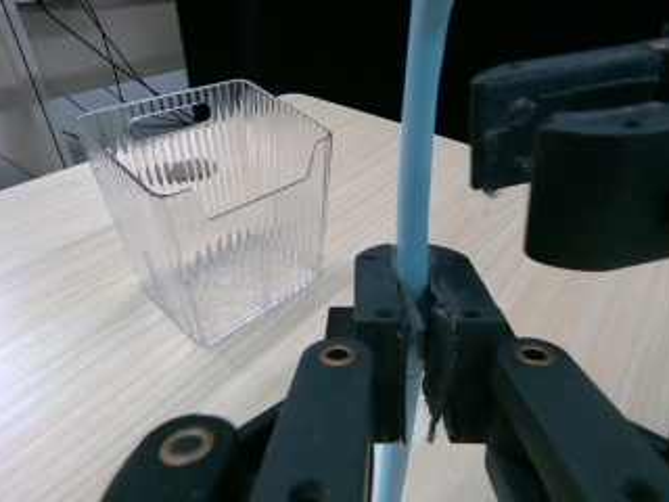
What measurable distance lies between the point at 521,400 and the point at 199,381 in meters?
0.225

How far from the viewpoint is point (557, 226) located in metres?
0.068

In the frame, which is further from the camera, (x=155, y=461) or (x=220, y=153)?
(x=220, y=153)

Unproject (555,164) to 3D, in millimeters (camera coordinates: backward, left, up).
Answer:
(-65, -33, 13)

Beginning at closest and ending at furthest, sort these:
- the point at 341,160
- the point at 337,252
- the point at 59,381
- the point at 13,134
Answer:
the point at 59,381, the point at 337,252, the point at 341,160, the point at 13,134

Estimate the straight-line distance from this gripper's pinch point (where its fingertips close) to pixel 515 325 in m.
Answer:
0.208

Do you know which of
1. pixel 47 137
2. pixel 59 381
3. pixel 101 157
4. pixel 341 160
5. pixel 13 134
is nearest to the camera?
pixel 101 157

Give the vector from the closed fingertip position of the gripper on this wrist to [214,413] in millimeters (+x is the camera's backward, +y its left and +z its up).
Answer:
(-126, 80, -76)

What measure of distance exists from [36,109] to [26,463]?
4.836 feet

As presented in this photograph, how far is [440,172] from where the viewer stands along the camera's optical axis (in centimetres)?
45.8

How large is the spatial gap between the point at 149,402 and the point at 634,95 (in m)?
0.248

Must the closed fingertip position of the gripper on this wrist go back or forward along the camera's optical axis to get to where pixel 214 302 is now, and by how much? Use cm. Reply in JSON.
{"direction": "forward", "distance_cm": 14.6}

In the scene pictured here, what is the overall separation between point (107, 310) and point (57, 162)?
1.456 metres

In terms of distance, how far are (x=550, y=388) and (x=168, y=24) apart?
1.778 meters

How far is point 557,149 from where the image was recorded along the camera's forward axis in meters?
0.064

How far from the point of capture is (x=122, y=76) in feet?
4.907

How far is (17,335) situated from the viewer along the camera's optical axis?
0.280 meters

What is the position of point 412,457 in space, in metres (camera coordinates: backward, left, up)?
(-0.219, -0.039, -0.101)

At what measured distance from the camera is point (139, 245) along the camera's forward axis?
0.858 ft

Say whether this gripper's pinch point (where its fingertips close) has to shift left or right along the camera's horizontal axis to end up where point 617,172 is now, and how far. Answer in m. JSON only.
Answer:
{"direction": "right", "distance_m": 0.020}

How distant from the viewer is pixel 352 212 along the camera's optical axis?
0.395m

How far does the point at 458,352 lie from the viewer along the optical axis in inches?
2.91

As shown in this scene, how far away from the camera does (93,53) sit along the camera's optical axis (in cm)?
142.4

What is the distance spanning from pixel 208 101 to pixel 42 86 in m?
1.361

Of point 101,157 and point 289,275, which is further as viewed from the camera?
point 289,275

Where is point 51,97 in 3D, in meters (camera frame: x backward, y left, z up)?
(-1.405, 0.833, 0.455)

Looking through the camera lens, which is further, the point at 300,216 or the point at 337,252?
the point at 337,252
